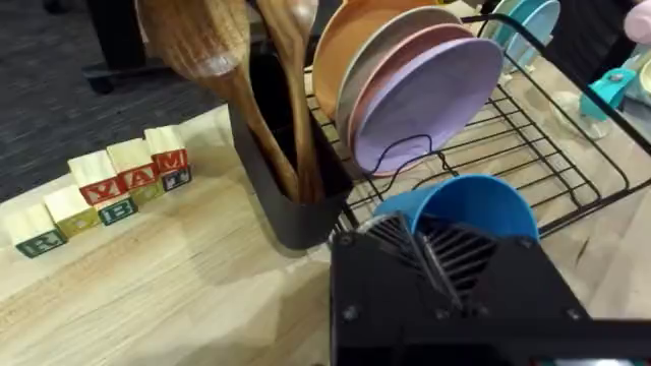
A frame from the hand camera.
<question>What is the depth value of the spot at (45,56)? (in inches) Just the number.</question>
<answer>60.3</answer>
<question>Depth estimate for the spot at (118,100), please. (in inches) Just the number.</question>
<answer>58.4</answer>
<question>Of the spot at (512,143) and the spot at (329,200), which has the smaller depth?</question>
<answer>spot at (329,200)</answer>
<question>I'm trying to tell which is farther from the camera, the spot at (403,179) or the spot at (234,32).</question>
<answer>spot at (403,179)</answer>
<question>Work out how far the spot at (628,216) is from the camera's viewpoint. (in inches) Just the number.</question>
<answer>19.8</answer>
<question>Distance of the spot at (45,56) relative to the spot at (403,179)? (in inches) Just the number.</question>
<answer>68.2</answer>
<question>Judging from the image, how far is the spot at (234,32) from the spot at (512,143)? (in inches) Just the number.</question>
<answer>17.1</answer>
